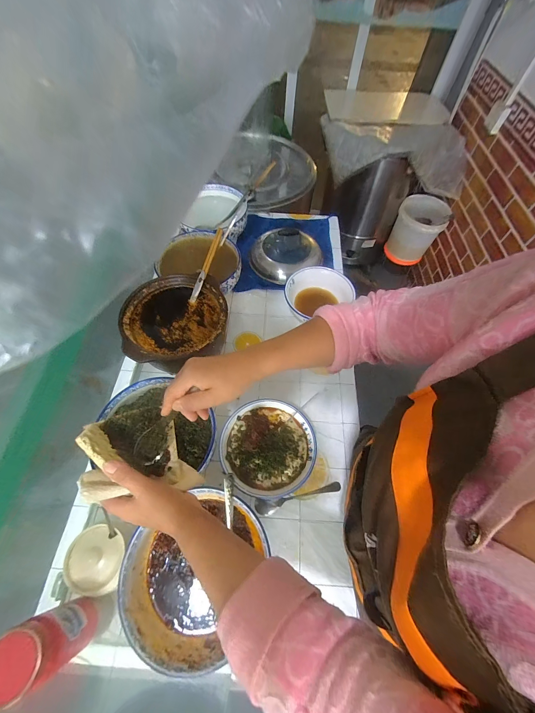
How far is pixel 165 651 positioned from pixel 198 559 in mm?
232

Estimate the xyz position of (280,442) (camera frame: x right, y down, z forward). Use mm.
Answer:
(24, 166, 535)

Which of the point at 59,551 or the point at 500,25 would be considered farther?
the point at 500,25

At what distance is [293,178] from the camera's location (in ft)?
3.707

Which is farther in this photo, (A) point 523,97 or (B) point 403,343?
(A) point 523,97

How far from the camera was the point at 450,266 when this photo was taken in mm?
1495

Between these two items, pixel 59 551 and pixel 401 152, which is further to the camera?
pixel 401 152

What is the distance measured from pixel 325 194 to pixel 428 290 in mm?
1373

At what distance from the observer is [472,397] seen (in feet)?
0.752

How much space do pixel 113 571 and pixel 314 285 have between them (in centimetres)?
74.3

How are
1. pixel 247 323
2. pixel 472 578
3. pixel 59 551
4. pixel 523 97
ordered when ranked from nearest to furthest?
pixel 472 578, pixel 59 551, pixel 247 323, pixel 523 97

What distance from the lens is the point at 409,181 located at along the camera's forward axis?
1.329 meters

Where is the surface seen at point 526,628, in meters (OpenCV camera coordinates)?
(0.141, 0.149, 0.151)

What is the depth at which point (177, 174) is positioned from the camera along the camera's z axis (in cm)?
132.6

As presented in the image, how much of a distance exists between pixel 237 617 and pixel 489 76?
6.212 feet

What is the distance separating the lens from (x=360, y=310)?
39.3 centimetres

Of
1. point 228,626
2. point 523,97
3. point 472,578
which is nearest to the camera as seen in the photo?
point 472,578

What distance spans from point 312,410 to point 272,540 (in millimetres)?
273

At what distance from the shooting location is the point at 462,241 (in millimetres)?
1271

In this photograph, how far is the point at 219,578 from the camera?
0.293m

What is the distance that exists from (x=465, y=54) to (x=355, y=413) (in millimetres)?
1642

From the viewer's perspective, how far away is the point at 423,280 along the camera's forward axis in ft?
5.370

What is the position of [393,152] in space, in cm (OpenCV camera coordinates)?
(55.8, -90.0, 122.3)
